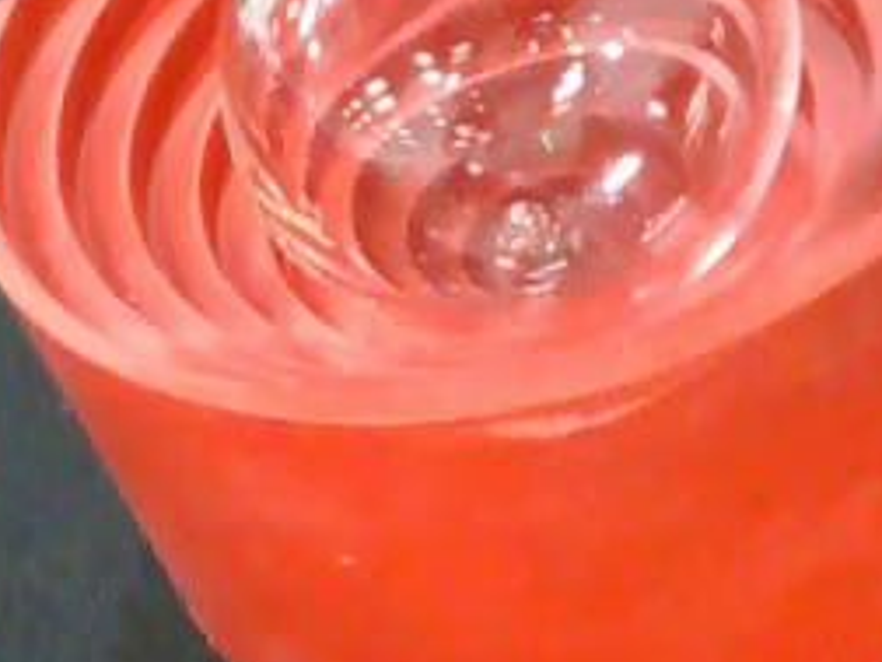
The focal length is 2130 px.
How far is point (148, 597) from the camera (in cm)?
21.4
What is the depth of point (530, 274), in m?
0.172
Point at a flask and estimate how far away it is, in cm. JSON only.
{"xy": [519, 36], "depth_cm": 16.6}
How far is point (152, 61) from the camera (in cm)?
19.7
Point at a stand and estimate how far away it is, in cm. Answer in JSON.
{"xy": [568, 401], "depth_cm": 14.8}
